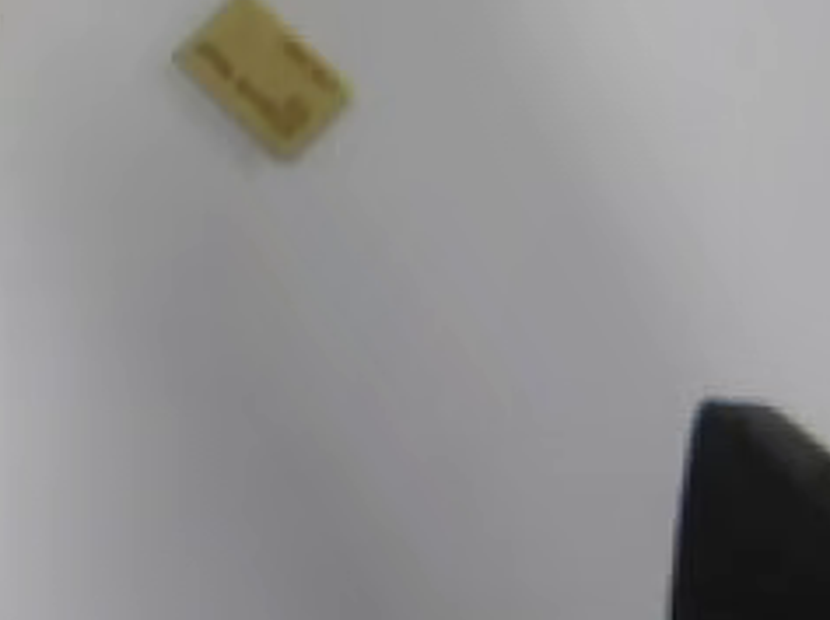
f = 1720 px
- Camera-to-yellow eraser at pixel (246, 57) range?
- Somewhere near 35 cm.
- Is the breadth of the yellow eraser at pixel (246, 57) smaller than 1 cm?
- no
- Length of the yellow eraser at pixel (246, 57) (longest side)?
- Looks like 3 cm.
